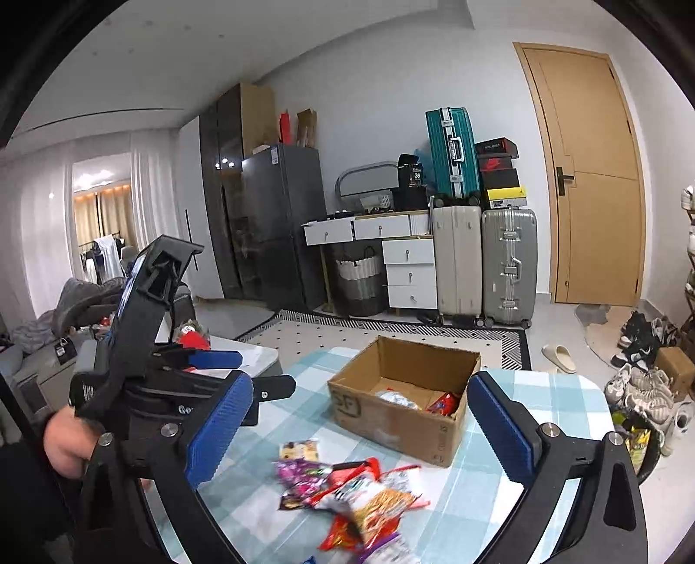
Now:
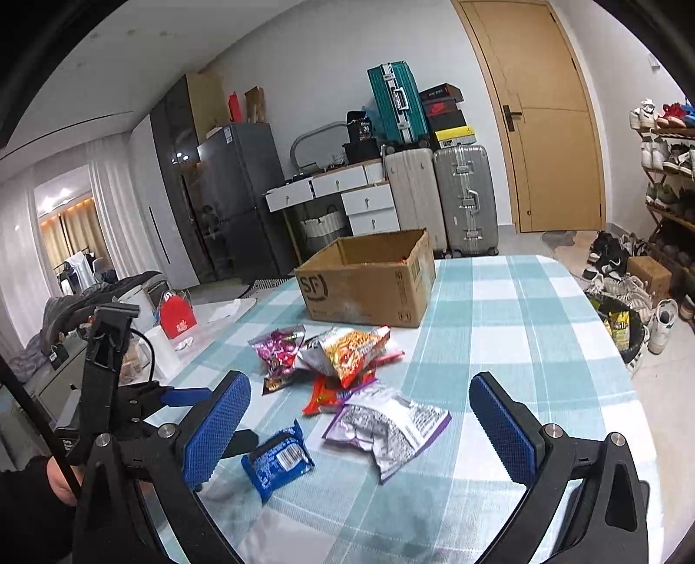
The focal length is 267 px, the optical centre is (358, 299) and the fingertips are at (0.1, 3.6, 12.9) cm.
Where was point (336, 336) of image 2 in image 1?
[367, 496]
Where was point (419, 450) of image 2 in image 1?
out of view
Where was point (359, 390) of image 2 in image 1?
[380, 547]
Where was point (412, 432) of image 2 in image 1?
out of view
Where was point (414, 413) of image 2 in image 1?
out of view
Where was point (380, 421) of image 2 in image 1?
out of view
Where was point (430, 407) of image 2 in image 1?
out of view
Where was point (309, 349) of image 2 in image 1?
[336, 500]
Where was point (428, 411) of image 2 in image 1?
out of view
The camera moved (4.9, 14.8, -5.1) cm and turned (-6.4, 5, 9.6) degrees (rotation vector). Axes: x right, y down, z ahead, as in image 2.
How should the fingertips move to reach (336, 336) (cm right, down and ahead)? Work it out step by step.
In image 1: (367, 496)
Lens distortion: too large to triangulate
Depth by eye ~ 32.0 cm
Right of the camera ~ -2.6 cm
Down from the camera ~ 4.6 cm
Offset = (right, down, depth) - fingertips = (-2.6, 4.6, 32.0) - (0.1, 3.6, 12.9) = (-2.7, 1.0, 19.1) cm
Between the fingers? no
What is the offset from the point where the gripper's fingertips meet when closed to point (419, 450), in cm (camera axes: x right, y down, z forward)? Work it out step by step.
In image 1: out of view, so can't triangulate
Depth by eye ~ 22.4 cm
Right of the camera ~ 6.0 cm
Down from the camera ~ 14.8 cm
Offset = (right, down, depth) - fingertips = (6.0, 14.8, 22.4) - (0.1, 3.6, 12.9) = (5.9, 11.2, 9.5) cm
Between the fingers? no
